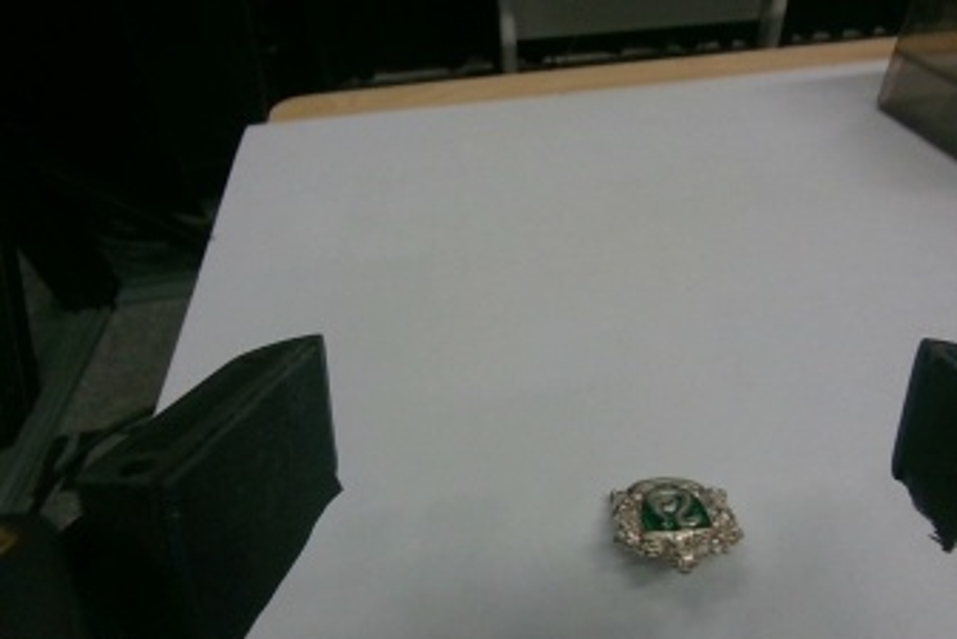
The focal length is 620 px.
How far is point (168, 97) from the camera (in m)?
1.228
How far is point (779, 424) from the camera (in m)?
0.207
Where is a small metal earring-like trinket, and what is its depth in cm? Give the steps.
Location: (674, 518)
Edge pixels: (617, 525), (736, 525)
Span in pixels = 736 - 617 = 119 px
True span ≈ 3.2 cm
Distance from the camera = focal length * true span / span in pixels = 620 * 3.2 / 119 = 16.7 cm
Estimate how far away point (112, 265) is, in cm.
153.0
